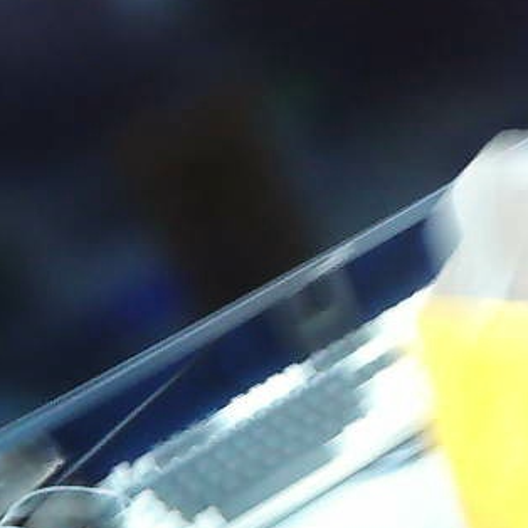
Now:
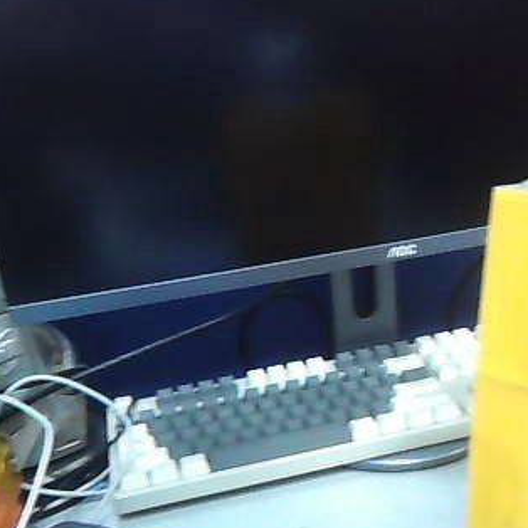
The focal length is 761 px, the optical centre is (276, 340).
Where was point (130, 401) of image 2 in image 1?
[127, 466]
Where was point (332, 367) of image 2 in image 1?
[310, 370]
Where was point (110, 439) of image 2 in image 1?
[119, 518]
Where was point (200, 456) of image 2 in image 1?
[212, 508]
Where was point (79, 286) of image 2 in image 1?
[42, 397]
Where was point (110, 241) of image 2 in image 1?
[56, 346]
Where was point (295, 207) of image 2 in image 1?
[226, 251]
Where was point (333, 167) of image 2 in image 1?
[251, 200]
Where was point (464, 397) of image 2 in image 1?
hidden
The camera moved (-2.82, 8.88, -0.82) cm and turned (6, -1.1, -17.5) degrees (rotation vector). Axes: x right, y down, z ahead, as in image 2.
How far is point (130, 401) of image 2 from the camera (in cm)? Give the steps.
Match in image 1: (127, 466)
Lens distortion: small
With the camera's turn undone = (127, 466) rotated by (-6, 1.1, 17.5) degrees = (95, 498)
Parallax in y = 498 − 401 = 97 px
Pixels from centre = 498 − 340 = 158 px
Depth = (focal length × move down − pixels from centre × move ahead) / parallax = (761 × 8.88 − 158 × (-0.82)) / 97 = (6757.68 − (-129.56)) / 97 = 6887.24 / 97 = 71.0 cm
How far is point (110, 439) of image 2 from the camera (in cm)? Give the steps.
Match in image 1: (119, 518)
Lens distortion: small
With the camera's turn undone = (119, 518) rotated by (-6, 1.1, 17.5) degrees = (70, 547)
Parallax in y = 547 − 439 = 108 px
Pixels from centre = 547 − 340 = 207 px
Depth = (focal length × move down − pixels from centre × move ahead) / parallax = (761 × 8.88 − 207 × (-0.82)) / 108 = (6757.68 − (-169.74)) / 108 = 6927.42 / 108 = 64.1 cm
